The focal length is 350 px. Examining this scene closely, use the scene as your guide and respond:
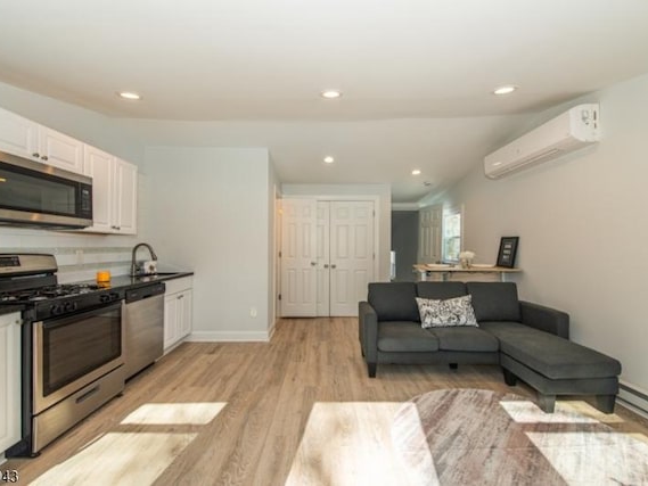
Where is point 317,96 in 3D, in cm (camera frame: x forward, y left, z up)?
(285, 6, 121)

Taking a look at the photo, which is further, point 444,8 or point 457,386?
point 457,386

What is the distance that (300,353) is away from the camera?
3904 millimetres

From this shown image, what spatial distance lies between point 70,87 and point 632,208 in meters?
4.38

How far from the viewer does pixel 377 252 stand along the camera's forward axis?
5.83 meters

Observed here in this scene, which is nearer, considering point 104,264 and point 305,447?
point 305,447

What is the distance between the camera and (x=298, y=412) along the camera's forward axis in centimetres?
252

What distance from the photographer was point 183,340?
4.24 meters

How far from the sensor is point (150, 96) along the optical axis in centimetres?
285

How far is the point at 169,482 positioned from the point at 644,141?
3.81m

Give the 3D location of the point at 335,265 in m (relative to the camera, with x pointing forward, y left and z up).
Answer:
(5.85, -0.19, -0.38)

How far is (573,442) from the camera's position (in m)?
2.17

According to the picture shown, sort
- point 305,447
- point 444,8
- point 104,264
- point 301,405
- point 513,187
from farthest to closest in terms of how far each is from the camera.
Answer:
point 513,187, point 104,264, point 301,405, point 305,447, point 444,8

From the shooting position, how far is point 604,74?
2564 mm

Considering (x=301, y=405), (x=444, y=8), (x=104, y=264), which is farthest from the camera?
(x=104, y=264)

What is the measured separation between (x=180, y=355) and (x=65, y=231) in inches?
66.8

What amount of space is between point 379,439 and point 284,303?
12.4 ft

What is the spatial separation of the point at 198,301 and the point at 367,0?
3.71 metres

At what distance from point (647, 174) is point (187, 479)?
3599mm

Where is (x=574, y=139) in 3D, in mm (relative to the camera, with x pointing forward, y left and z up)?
(2957, -2124, 879)

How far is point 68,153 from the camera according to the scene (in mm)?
2650

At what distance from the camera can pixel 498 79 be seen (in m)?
2.58
